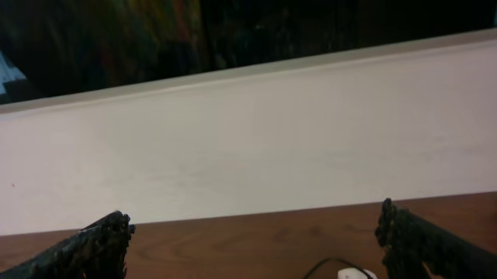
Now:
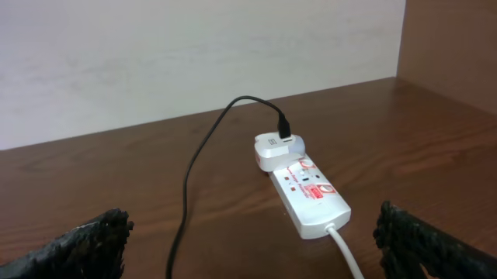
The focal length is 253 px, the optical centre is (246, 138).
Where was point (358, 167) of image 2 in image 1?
out of view
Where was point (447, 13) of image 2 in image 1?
out of view
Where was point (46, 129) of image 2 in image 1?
[155, 212]
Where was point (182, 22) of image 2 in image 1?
[274, 141]
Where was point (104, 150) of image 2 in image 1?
[199, 245]
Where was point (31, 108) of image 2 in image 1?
[148, 196]
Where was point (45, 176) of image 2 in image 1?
[156, 266]
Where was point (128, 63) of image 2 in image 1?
[225, 170]
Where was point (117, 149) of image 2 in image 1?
[210, 246]
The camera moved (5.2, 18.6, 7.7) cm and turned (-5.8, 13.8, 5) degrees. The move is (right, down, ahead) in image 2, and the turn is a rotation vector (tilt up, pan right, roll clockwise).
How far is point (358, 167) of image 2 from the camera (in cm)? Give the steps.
Same point in image 1: out of view, so can't triangulate
Depth by eye ≈ 37.4 cm
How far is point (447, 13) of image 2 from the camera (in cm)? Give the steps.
Same point in image 1: out of view, so can't triangulate
Depth by eye ≈ 50.2 cm
